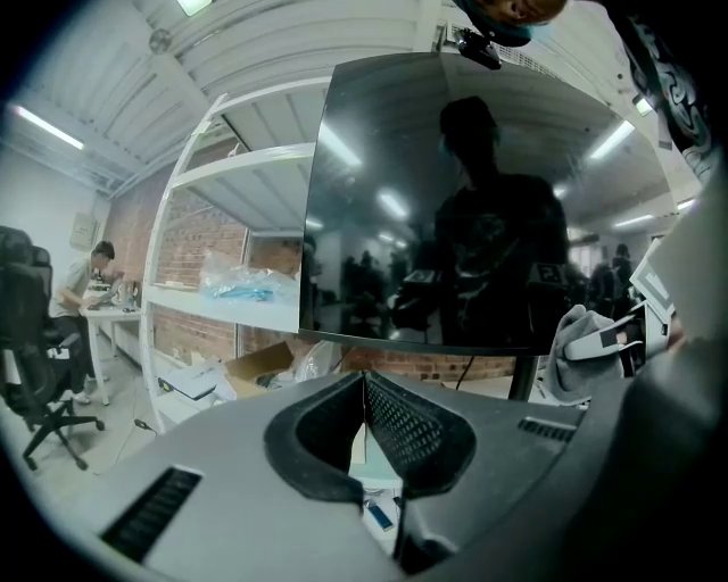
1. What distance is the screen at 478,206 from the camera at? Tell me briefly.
Estimated at 0.211 metres.
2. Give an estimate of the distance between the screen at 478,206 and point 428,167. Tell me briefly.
About 0.098 metres, straight-line.
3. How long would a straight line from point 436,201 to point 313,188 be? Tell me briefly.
roughly 0.209 metres
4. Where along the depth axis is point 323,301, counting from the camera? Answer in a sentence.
It's 0.270 metres away.
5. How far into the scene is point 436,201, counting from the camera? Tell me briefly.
Roughly 0.227 metres.
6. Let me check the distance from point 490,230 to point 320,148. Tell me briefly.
About 0.332 metres, straight-line.
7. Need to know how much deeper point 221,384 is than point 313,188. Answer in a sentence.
It's 0.186 metres deeper.
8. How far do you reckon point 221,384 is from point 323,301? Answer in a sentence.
That's roughly 0.585 metres.
